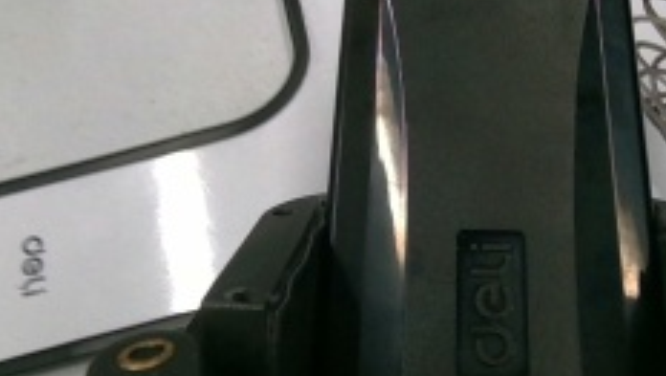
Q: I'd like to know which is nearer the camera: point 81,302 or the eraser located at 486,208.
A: The eraser located at 486,208.
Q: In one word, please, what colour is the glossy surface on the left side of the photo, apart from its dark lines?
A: White
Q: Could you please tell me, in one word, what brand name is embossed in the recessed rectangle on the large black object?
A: Deli
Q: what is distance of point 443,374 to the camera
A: 7.4 centimeters.
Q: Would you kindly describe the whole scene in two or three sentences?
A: A large black object with glossy sides and a recessed logo fills much of the view, with black gripper parts beside it. To the left is a pale, shiny panel with dark lines and a small printed logo. Some thin, looping strands can be seen at the right edge.
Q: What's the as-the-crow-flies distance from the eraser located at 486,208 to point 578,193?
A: 1.2 centimeters.
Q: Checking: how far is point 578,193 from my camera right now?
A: 7.9 centimeters.
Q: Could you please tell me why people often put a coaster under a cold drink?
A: A coaster catches the moisture that drips from the glass, so it helps prevent water marks on the table.
